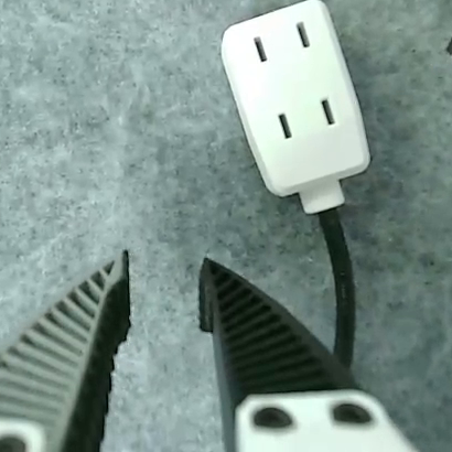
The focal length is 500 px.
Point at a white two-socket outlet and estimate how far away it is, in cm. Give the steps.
Location: (294, 96)
Edges: (268, 14), (330, 206)
Size in pixels = sqrt((330 - 268)^2 + (206 - 14)^2) = 202 px
True size: about 5.1 cm
Depth = focal length * true size / size in pixels = 500 * 5.1 / 202 = 12.6 cm
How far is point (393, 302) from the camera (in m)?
0.139
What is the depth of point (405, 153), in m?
0.138
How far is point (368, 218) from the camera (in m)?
0.139
